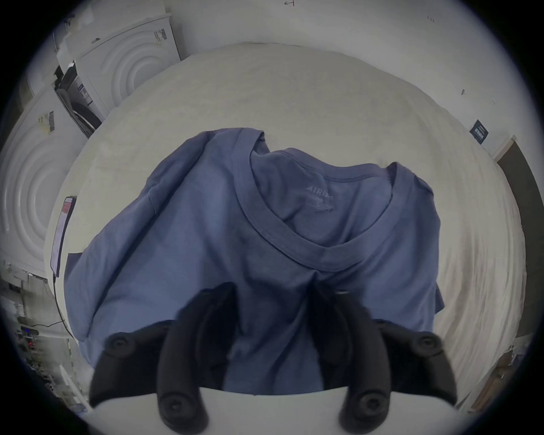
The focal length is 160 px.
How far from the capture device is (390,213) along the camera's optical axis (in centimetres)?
14.3

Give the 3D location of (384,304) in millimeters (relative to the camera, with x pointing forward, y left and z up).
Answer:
(121, -113, -87)

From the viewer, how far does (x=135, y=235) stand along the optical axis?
140 mm

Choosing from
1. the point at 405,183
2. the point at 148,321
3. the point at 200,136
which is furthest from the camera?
the point at 200,136

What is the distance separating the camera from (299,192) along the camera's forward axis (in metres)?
0.160

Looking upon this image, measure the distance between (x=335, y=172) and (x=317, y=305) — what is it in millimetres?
136

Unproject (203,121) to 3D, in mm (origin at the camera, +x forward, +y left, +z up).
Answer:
(170, 87, 124)

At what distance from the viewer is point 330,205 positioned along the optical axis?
0.513 feet

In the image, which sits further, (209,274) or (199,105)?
(199,105)

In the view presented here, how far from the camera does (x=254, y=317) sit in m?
0.123

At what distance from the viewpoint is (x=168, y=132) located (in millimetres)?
168

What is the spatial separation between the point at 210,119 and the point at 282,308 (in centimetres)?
22.5

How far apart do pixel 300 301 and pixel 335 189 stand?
118 millimetres

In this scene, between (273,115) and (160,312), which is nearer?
(160,312)

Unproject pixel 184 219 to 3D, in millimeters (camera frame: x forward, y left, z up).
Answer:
(152, 91, -2)

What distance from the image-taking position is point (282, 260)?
0.139m

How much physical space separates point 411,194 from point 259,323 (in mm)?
220

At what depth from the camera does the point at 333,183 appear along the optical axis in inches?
6.44

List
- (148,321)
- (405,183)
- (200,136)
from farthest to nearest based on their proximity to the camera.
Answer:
(200,136), (405,183), (148,321)

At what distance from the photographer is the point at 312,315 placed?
0.376ft

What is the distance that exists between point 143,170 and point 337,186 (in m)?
0.225

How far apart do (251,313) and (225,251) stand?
61 millimetres

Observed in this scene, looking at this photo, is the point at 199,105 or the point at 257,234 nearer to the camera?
the point at 257,234
